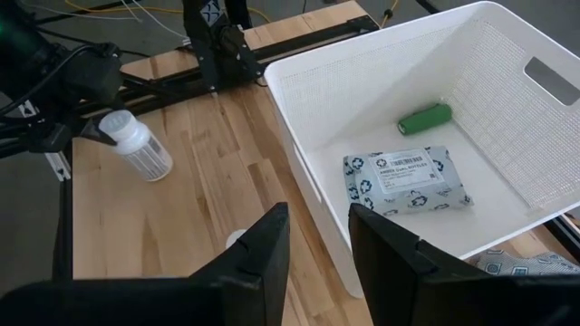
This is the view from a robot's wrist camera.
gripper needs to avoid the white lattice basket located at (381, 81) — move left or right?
left
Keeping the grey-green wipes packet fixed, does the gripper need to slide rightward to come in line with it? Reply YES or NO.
YES
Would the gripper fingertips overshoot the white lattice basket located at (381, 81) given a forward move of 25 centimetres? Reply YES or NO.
NO
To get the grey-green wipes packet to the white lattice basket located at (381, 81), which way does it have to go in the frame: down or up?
up
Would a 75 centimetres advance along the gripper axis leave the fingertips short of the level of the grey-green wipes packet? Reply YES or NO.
NO
